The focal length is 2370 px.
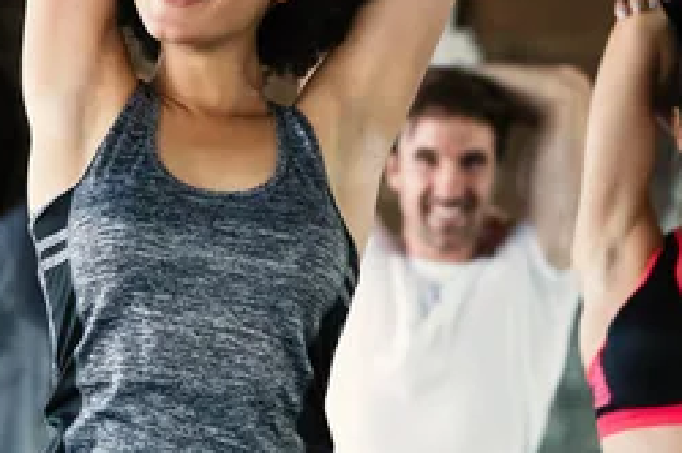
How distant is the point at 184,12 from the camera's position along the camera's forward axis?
2167mm

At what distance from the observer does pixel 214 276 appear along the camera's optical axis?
6.54 feet

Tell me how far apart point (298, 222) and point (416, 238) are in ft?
5.22

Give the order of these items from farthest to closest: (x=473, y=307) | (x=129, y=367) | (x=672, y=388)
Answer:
(x=473, y=307) → (x=672, y=388) → (x=129, y=367)

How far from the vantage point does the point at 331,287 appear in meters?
2.05

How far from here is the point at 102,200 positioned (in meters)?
2.02

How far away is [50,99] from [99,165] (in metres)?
0.10

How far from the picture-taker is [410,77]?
7.50ft

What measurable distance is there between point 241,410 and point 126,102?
325 millimetres

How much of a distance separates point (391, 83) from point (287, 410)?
0.40m

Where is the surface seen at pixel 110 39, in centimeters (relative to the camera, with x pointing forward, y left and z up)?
(218, 21, 17)

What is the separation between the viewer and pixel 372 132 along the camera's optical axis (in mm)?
2212

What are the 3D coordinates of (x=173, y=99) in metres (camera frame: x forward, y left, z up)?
(2.18, 0.15, 0.12)

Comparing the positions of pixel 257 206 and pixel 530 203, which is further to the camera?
pixel 530 203

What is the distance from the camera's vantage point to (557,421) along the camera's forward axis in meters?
6.73

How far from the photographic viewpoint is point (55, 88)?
6.96 ft

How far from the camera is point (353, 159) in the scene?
2.18m

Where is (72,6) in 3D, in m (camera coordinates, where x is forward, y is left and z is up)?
(2.17, 0.25, 0.20)

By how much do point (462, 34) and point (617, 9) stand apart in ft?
16.7

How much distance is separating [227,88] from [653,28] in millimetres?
1209

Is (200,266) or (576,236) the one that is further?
(576,236)

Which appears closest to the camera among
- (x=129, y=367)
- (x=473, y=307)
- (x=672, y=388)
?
(x=129, y=367)

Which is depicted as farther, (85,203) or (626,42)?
(626,42)
